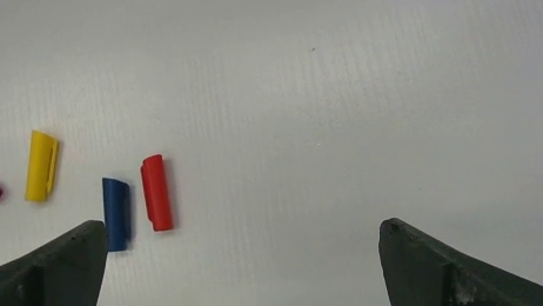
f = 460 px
Q1. quick check: the yellow cap at pixel (42, 159) to the left of gripper?
A1. yes

Q2. right or left: the blue cap at pixel (115, 191) position relative to gripper in the photo?
A2. left

